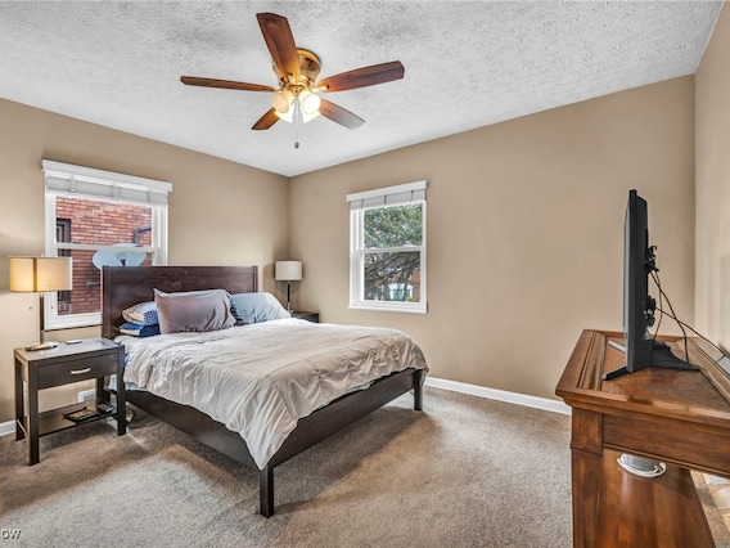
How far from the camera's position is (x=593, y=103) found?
2.95 metres

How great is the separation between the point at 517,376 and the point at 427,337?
966 millimetres

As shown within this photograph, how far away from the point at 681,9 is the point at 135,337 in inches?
169

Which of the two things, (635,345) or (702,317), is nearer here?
(635,345)

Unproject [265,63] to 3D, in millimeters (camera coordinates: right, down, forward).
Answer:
(-661, -1390, 2348)

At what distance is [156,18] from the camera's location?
1944 millimetres

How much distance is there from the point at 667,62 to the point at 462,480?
120 inches

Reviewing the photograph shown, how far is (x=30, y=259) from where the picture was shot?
2.52 metres

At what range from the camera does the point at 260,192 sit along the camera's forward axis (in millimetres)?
4765

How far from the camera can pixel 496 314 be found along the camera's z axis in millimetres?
3449

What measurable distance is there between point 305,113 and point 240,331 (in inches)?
79.3

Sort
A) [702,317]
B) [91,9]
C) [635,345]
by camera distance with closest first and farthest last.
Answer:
[635,345] < [91,9] < [702,317]

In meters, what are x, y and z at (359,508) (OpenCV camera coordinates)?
(-0.03, 1.24, 1.88)

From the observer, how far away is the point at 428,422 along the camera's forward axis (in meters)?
2.92

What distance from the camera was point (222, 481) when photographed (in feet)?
6.90

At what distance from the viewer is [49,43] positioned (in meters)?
2.14

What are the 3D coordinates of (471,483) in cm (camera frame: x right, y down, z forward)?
(62, 123, 210)

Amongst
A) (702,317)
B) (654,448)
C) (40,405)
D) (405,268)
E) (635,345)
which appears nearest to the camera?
(654,448)

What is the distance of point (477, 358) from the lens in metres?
3.56

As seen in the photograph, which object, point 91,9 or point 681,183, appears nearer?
point 91,9

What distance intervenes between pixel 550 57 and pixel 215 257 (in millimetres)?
3767

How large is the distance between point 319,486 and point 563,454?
5.38 ft

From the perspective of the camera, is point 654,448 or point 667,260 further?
point 667,260
